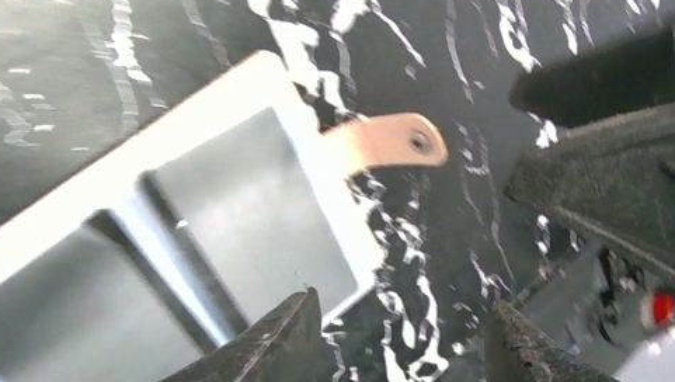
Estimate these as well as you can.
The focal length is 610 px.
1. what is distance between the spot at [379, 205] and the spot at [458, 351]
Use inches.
4.2 inches.
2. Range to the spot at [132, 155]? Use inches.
8.2 inches.
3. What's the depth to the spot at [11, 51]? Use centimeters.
18.6 centimeters.
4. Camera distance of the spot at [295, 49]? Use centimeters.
24.2 centimeters.
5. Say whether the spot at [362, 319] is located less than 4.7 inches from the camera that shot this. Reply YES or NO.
NO.
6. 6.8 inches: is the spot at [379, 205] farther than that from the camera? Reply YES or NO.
YES.
